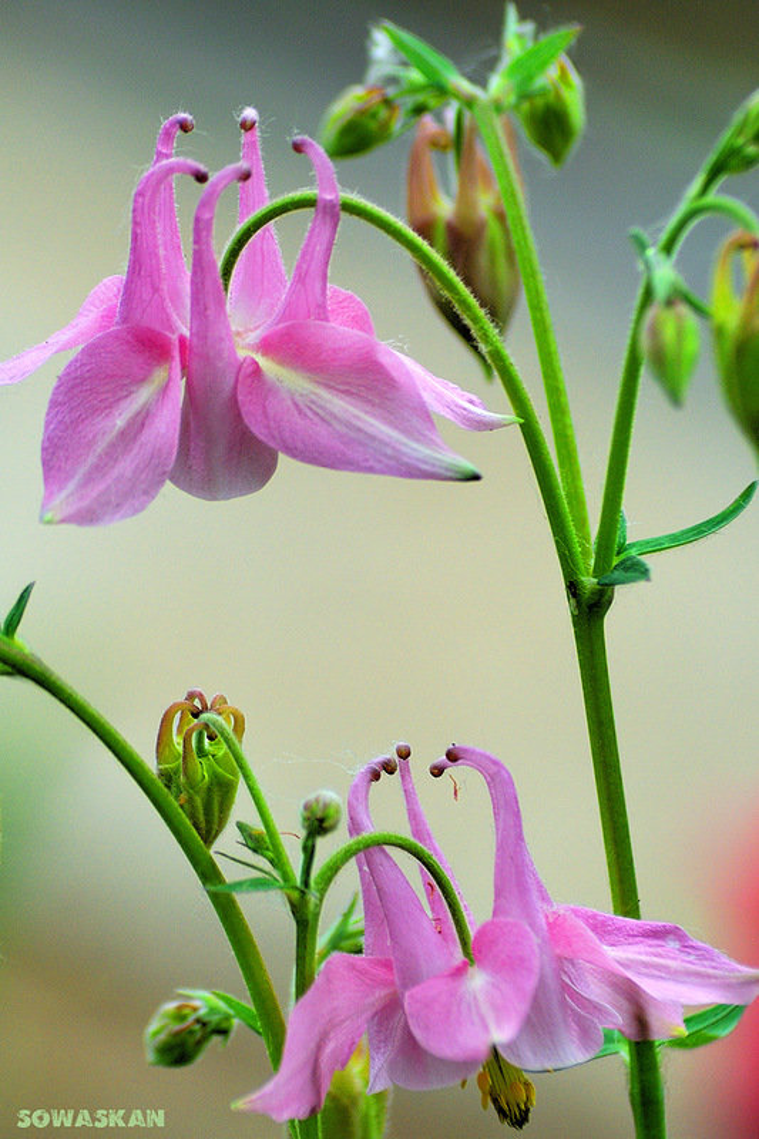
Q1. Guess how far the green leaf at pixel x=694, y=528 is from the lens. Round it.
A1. 0.22m

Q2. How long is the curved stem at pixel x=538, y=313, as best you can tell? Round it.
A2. 0.05m

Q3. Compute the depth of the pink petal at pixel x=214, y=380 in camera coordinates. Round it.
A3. 0.21m

